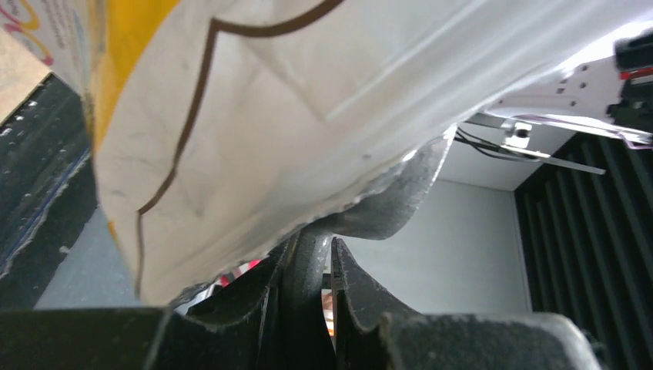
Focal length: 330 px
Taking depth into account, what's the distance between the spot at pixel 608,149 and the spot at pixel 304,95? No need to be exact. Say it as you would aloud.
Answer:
Three hundred seven centimetres.
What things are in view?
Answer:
A white and yellow plastic bag or wrapper, dark gripper parts, a pale wall, a dark ribbed panel, and some metal hardware with cables.
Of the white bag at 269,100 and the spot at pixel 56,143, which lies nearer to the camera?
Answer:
The white bag at 269,100.
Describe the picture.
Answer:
A gripper holds a white and yellow plastic bag or wrapper close to the camera, with a pale wall, a dark ribbed panel and metal equipment behind it.
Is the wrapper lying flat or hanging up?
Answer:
It is hanging up in front of the camera, held near the gripper.
